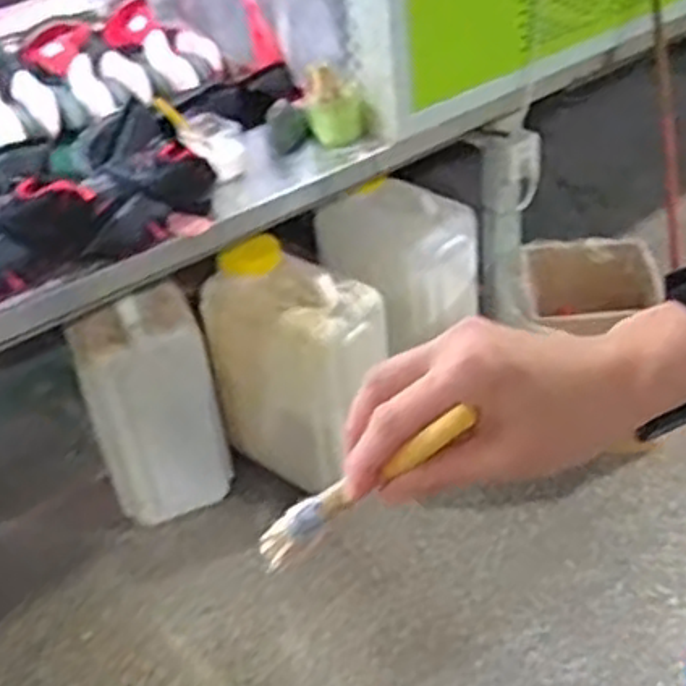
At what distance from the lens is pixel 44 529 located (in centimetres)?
190.0

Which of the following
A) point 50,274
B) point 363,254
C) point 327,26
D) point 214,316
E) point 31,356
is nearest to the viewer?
point 50,274

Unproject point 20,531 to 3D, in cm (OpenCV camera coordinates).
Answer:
(-63.0, 36.6, 190.2)

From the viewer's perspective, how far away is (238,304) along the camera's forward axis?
1.678m

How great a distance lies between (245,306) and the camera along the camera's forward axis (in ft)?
5.444

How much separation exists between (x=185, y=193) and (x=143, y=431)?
55.3cm

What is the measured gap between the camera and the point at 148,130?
1589mm

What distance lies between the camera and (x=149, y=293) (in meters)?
1.699

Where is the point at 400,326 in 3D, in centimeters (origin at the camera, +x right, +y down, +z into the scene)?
(12.5, -3.8, 201.4)

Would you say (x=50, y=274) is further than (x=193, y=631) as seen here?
No

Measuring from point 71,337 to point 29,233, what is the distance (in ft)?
1.396

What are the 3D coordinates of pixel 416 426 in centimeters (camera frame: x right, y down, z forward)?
(3.3, 3.6, 41.2)

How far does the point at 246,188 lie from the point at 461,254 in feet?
1.847

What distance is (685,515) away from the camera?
1.711 metres

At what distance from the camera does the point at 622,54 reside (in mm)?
1803

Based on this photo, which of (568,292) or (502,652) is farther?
(568,292)

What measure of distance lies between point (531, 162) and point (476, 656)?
0.975 metres

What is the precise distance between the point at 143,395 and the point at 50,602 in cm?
40.6

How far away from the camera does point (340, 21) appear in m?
1.516

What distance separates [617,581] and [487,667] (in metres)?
0.269

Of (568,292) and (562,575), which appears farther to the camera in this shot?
(568,292)

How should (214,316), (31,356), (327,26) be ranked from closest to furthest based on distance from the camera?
1. (327,26)
2. (214,316)
3. (31,356)

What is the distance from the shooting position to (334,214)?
186.2 cm
